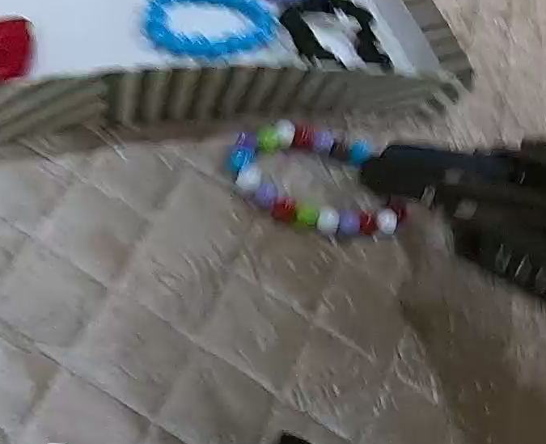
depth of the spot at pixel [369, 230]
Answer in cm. 21.0 cm.
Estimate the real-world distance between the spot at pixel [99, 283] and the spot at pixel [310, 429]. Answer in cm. 9.1 cm.
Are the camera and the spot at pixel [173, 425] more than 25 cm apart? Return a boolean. False
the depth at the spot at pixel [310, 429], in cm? 16.4 cm.
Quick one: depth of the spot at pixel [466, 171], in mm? 186 mm.
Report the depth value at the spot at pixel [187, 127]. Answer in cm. 21.0 cm.
